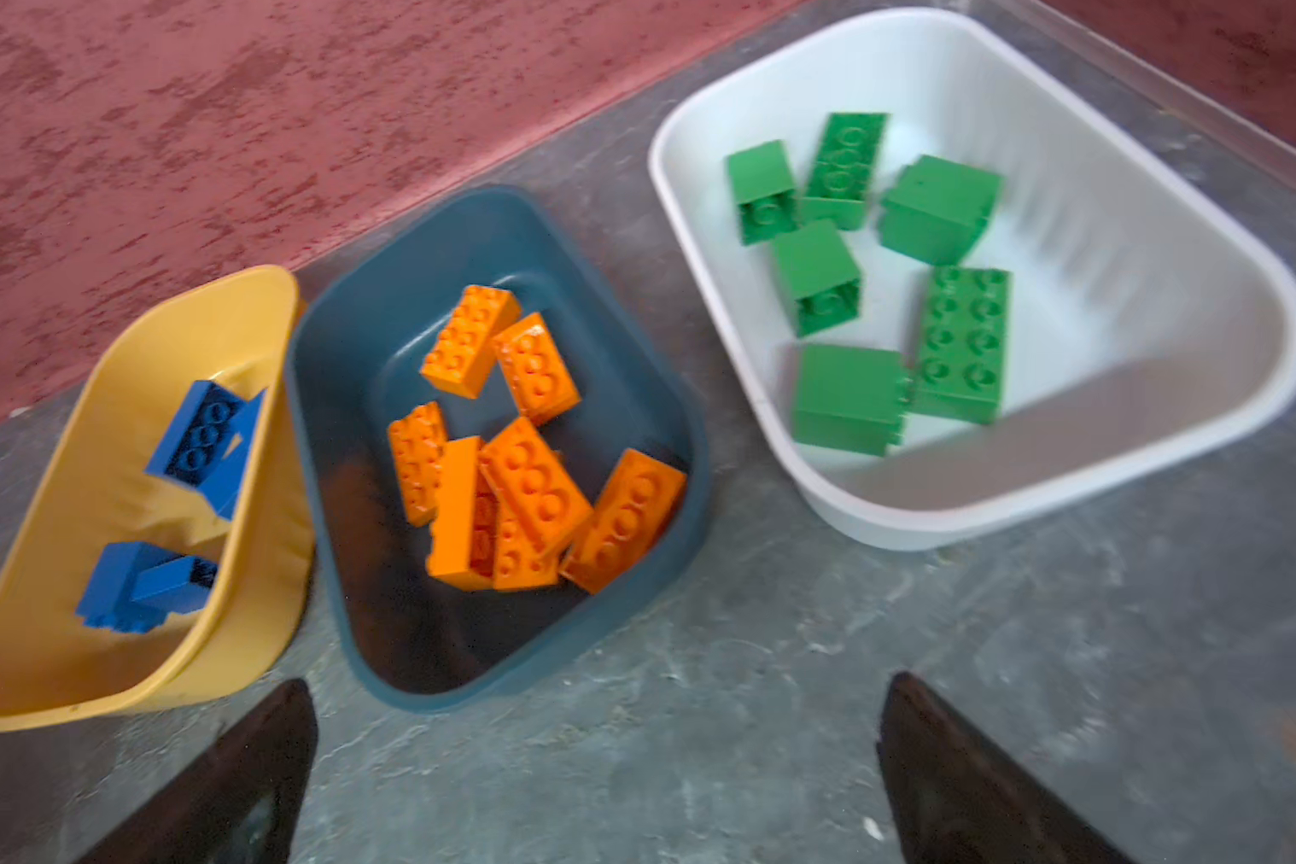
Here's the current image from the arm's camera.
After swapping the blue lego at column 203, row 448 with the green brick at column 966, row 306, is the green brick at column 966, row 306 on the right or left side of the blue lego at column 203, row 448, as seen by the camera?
left
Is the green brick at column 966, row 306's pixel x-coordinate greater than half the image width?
yes
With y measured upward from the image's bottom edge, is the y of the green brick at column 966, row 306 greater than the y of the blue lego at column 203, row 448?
yes
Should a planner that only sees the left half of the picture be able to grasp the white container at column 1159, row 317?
no
